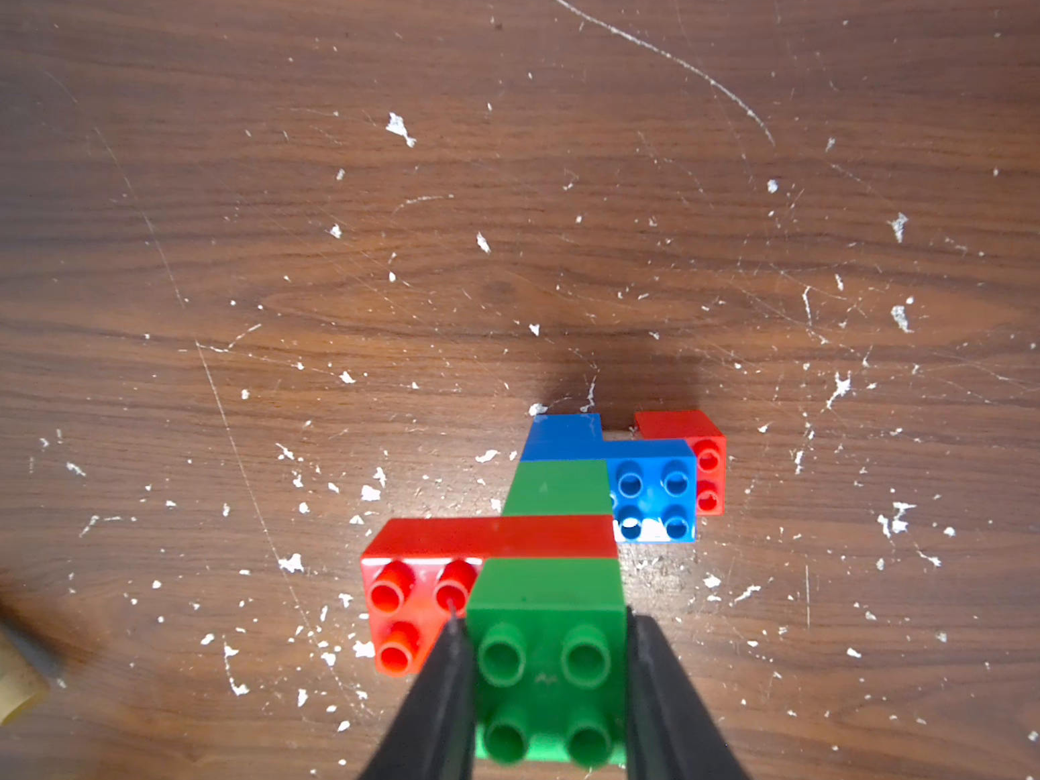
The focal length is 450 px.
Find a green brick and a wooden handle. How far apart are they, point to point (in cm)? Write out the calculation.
Green brick: at (553, 486), depth ≈ 13.8 cm
Wooden handle: at (7, 671), depth ≈ 25.0 cm
Gap across the image ≈ 32.0 cm
Depth gap = 25.0 − 13.8 = 11.2 cm
Distance = √(gap across the image² + depth gap²) = √(32.0² + 11.2²) = 33.9 cm
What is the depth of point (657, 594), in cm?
22.7
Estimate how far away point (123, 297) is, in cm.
23.2
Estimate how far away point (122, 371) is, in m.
0.238
